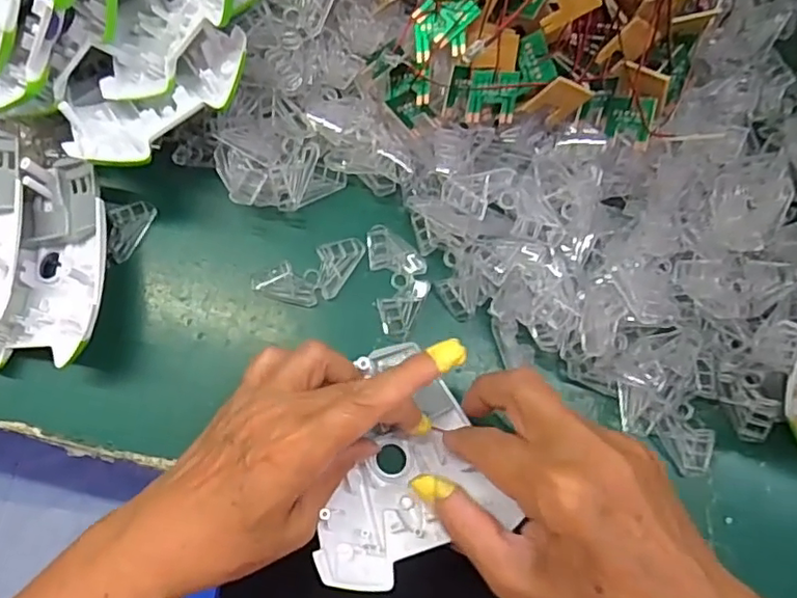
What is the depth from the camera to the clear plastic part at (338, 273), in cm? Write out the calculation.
Edges: (358, 239), (320, 296)
Actual size across the view ≈ 3.9 cm
Apparent size = √((358 - 320)² + (296 - 239)²) = 69 px
Focal length ≈ 610 px
Depth = focal length × actual size / apparent size = 610 × 3.9 / 69 = 34.5 cm
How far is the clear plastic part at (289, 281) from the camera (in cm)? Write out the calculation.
Edges: (253, 282), (319, 301)
Actual size across the view ≈ 3.9 cm
Apparent size = √((319 - 253)² + (301 - 282)²) = 69 px
Depth = focal length × actual size / apparent size = 610 × 3.9 / 69 = 34.5 cm
